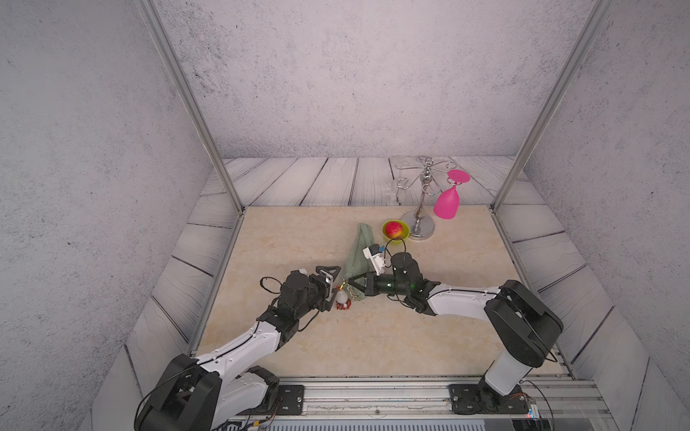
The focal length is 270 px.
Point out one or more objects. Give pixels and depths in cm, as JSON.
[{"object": "silver glass rack stand", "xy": [419, 225], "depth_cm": 114.8}, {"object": "green bowl", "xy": [395, 232], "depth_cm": 106.8}, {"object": "red apple", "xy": [394, 230], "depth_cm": 106.5}, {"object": "pink wine glass", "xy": [446, 206], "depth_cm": 99.2}]
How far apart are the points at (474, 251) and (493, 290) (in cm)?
58.2
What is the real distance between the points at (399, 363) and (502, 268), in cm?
54.1
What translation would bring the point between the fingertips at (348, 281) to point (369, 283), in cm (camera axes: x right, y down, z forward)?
6.3, -0.3, -5.1
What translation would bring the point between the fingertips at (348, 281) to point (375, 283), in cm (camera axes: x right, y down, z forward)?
7.7, -0.9, -7.1
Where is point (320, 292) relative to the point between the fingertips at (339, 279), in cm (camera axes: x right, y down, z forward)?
-4.7, 1.9, -9.8
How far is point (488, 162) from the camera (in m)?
1.100
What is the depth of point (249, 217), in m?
1.219
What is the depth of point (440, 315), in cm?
65.6
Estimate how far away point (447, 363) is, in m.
0.813
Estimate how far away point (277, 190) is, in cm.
121.2
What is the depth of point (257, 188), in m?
1.199
